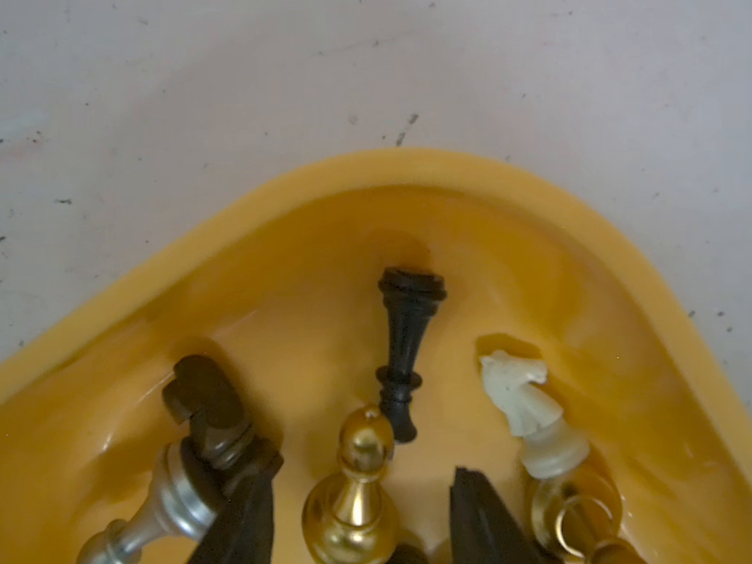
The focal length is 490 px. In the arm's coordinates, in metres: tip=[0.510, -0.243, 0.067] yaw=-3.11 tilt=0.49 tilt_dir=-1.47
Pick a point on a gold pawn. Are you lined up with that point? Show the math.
Gold pawn: pixel (351, 504)
Going straight down, the gripper lands at: (367, 436)
Offset right in the image ≈ -0.005 m
Offset up in the image ≈ -0.017 m
Image right, in the arm's axes = (cos(yaw), sin(yaw)) = (cos(-3.11), sin(-3.11)) = (-1.000, -0.032)
Image up, in the arm's axes = (-sin(yaw), cos(yaw)) = (0.032, -1.000)
Move = offset right · image right + offset up · image up = -0.005 · (-1.000, -0.032) + (-0.017) · (0.032, -1.000) = (0.004, 0.017) m
Target = tip + move = (0.510, -0.243) + (0.004, 0.017) = (0.514, -0.226) m
Length of the move = √(0.004² + 0.017²) = 0.017 m
Lined up (within 0.02 m)? 0.017 < 0.02, so yes
